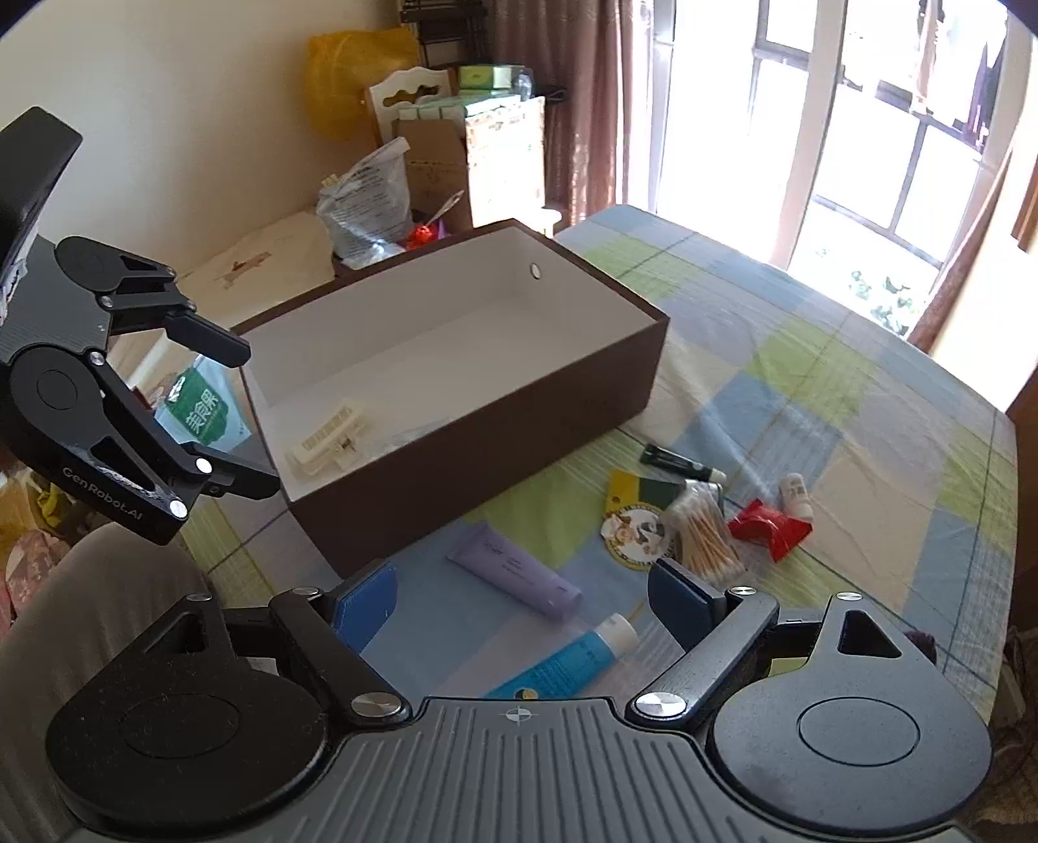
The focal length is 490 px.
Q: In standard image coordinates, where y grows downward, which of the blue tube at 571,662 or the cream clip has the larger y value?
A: The blue tube
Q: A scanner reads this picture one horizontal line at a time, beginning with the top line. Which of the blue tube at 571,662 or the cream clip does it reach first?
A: The cream clip
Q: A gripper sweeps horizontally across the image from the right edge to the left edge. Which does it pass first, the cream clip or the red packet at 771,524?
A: The red packet
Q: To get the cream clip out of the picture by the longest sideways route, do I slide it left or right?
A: Right
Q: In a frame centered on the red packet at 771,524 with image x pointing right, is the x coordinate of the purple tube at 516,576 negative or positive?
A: Negative
